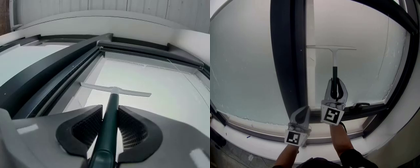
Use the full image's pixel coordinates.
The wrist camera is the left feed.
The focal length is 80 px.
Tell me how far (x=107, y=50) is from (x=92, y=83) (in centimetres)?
22.7

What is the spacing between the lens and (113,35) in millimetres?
954

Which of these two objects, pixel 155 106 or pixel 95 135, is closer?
pixel 95 135

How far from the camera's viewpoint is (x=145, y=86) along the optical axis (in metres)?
0.292

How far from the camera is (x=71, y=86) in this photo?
0.214 metres

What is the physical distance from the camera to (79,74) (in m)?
0.249

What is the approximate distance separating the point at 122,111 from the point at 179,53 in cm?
101.7

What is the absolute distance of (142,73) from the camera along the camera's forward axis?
0.360m

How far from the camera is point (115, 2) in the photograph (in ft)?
2.671

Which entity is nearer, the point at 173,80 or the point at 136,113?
the point at 136,113

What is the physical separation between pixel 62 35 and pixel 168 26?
1763mm

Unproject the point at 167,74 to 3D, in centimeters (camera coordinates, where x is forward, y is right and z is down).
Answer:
(35.9, 36.4, -4.1)

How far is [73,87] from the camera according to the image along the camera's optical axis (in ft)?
0.741

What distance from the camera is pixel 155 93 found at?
26.3cm

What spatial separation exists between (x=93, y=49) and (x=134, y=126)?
1.253ft

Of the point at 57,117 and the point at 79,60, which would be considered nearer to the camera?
the point at 57,117

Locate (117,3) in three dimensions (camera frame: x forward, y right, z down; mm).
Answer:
(821, 174, -1293)
